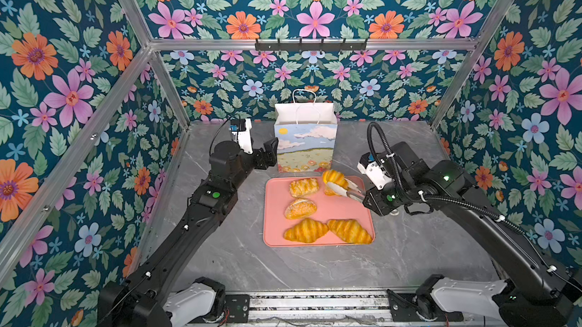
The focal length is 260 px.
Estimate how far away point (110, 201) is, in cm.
80.7
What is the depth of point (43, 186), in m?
0.571
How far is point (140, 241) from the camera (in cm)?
93.9
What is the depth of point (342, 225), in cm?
87.2
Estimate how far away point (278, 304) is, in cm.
77.1
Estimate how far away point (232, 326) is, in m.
0.731
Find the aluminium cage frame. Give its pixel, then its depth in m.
(10, 250), 0.485 m
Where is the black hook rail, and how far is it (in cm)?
(300, 46), 94.0 cm
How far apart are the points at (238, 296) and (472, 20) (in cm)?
118.1
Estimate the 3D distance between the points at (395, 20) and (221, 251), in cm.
98.0
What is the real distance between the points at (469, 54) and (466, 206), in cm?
78.3
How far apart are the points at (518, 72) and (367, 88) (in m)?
0.497
